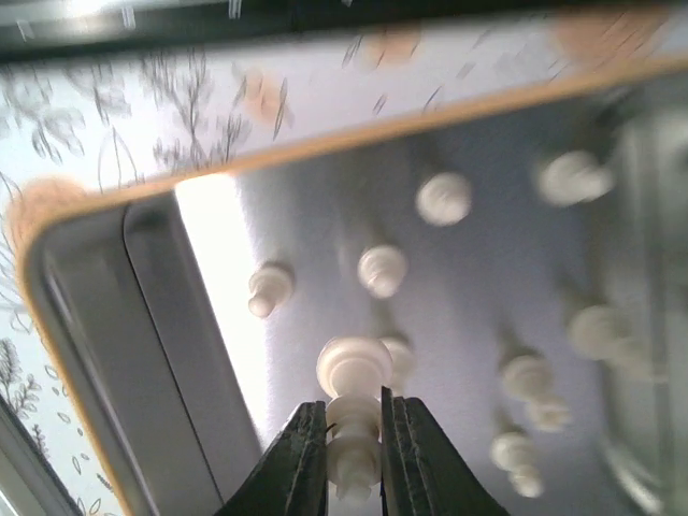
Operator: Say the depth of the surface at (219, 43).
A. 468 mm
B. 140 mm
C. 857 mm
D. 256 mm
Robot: B
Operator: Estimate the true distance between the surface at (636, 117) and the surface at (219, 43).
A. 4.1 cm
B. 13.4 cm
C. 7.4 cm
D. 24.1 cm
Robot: B
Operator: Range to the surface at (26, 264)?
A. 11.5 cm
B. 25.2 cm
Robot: A
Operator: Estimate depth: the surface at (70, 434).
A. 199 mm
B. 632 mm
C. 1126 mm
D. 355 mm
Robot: A
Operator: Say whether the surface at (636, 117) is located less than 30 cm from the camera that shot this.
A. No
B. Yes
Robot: B
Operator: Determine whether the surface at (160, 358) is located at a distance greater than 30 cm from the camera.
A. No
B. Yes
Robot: A
